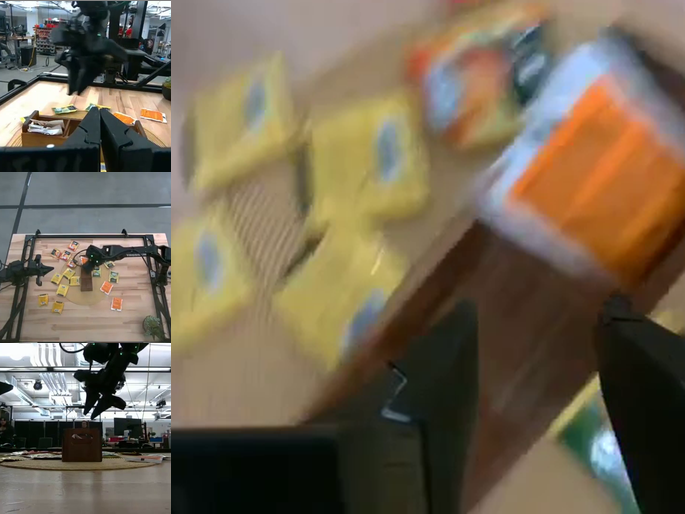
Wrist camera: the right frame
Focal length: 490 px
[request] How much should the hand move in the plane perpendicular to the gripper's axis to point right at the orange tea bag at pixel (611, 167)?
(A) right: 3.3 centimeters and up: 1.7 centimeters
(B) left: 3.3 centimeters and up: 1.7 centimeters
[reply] (A) right: 3.3 centimeters and up: 1.7 centimeters
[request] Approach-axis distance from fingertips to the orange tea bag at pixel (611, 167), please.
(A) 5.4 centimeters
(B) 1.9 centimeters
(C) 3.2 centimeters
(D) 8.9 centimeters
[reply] (D) 8.9 centimeters
